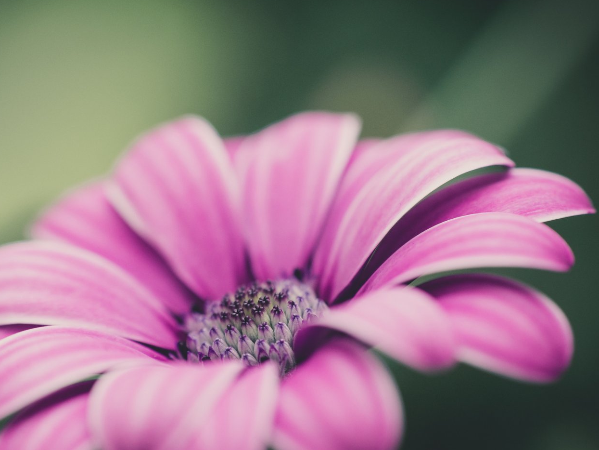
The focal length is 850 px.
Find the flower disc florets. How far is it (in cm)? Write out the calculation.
Position in the image: (252, 324)
Edge pixels: (182, 347), (323, 302)
Apparent span = sqrt((323 - 182)**2 + (347 - 302)**2) = 148 px
Physical span ~ 1.4 cm
Depth = focal length * physical span / apparent span = 850 * 1.4 / 148 = 8.0 cm
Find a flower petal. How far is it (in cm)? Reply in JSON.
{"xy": [58, 293], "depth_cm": 7.3}
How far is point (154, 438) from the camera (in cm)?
5.1
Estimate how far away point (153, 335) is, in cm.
8.0
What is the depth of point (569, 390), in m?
0.095
